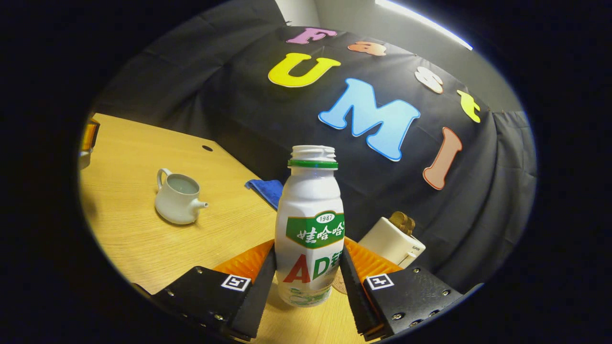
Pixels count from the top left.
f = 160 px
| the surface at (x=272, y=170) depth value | 60 cm |
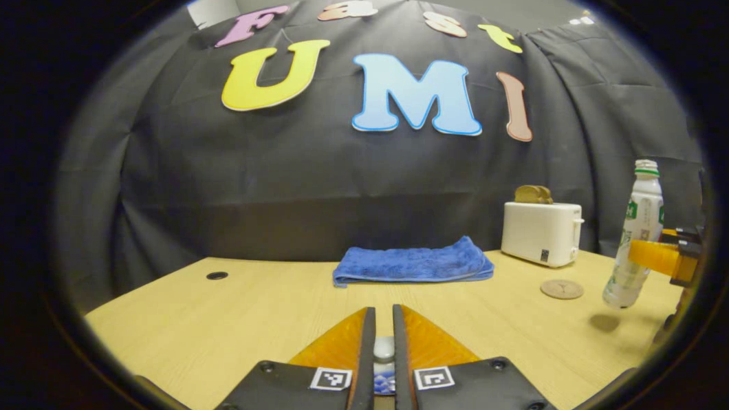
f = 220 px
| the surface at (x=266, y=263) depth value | 59 cm |
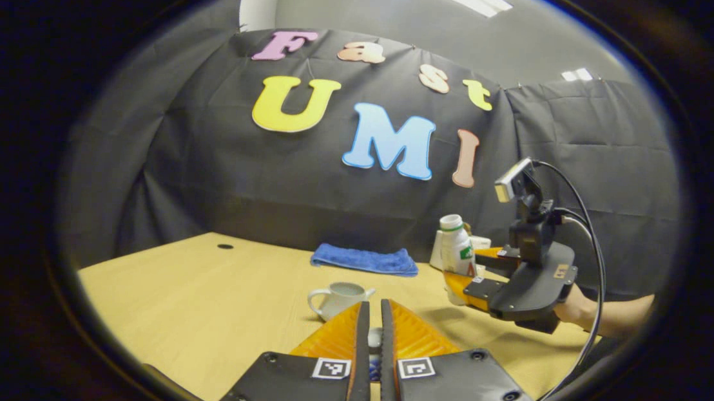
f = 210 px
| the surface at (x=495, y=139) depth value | 93 cm |
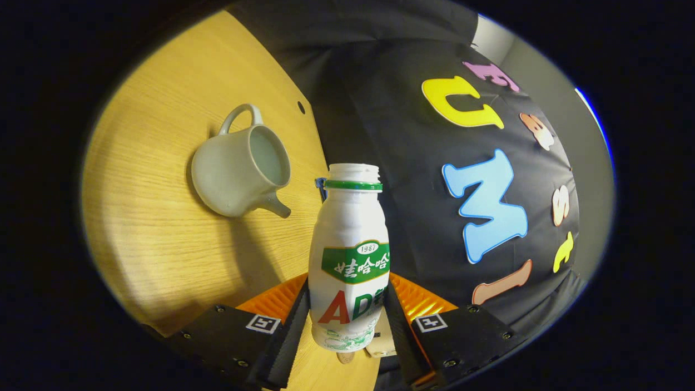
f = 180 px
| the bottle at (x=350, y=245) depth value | 9 cm |
